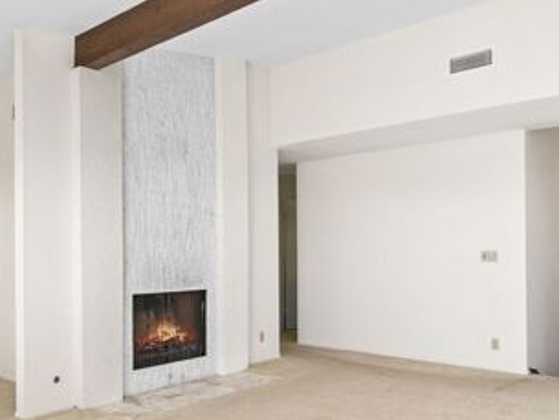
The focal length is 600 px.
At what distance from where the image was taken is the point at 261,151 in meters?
6.36

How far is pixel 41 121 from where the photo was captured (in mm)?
4389

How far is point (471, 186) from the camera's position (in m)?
6.07

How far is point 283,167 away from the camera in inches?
354

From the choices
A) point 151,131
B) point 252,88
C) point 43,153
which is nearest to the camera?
point 43,153

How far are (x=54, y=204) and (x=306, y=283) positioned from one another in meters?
3.63

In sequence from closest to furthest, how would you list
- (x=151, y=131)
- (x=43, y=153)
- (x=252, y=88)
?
1. (x=43, y=153)
2. (x=151, y=131)
3. (x=252, y=88)

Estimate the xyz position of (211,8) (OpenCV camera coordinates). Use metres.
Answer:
(-0.41, -1.17, 3.59)

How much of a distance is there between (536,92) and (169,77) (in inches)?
117

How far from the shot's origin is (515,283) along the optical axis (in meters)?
5.70

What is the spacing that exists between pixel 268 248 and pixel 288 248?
3099 mm

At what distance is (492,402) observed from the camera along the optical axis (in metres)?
4.62

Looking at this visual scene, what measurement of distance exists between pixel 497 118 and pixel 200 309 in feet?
10.00

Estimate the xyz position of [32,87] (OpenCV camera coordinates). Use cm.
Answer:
(-184, -90, 436)

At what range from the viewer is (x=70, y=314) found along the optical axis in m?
4.47

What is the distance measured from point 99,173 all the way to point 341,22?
2.31 m

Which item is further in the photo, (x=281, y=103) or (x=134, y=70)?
(x=281, y=103)

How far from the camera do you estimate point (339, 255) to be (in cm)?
697

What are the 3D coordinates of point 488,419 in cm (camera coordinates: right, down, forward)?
(144, 146, 418)

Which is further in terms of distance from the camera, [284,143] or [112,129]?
[284,143]

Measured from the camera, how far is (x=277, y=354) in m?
6.31

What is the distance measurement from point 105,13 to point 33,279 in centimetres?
198

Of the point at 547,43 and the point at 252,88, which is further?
the point at 252,88
